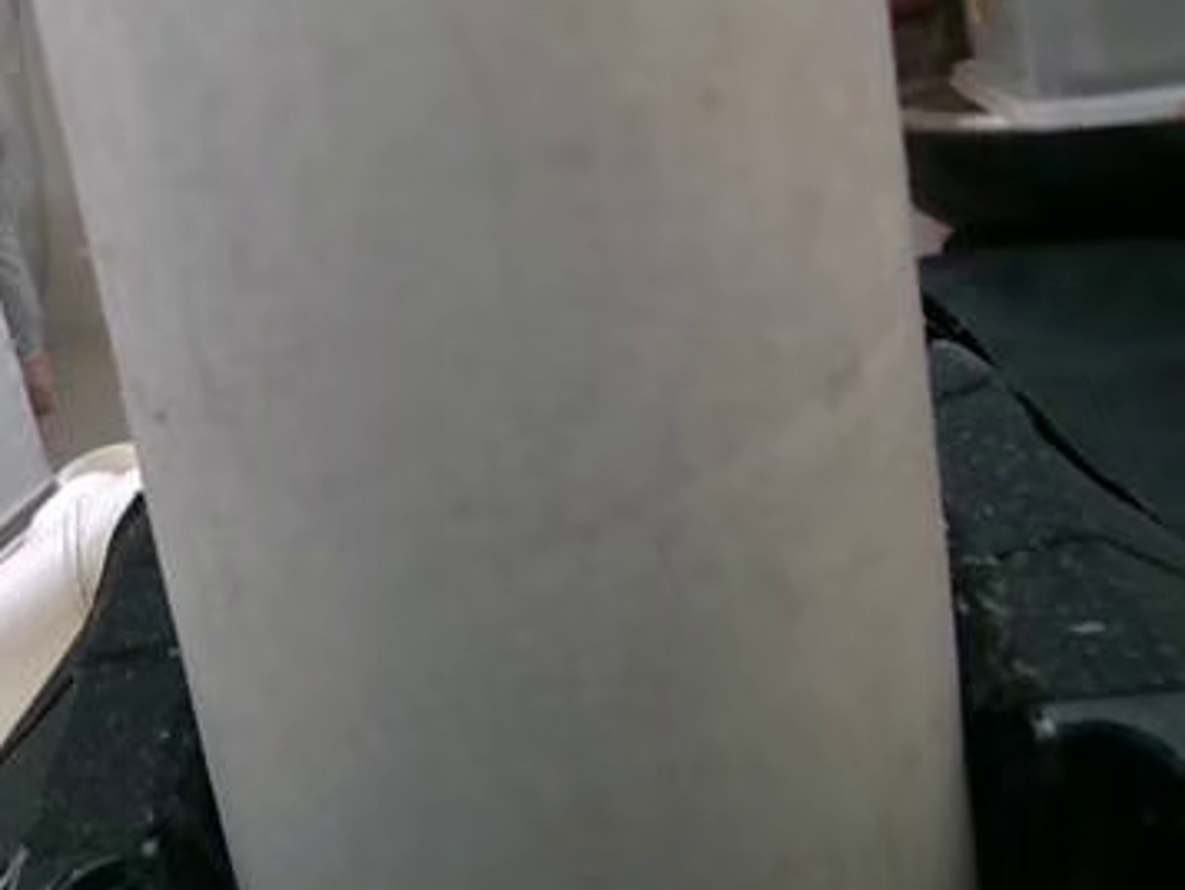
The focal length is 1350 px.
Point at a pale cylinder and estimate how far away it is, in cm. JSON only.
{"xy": [512, 287], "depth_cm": 5.3}
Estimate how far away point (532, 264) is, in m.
0.053
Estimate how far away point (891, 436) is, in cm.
5.7
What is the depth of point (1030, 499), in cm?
6.8
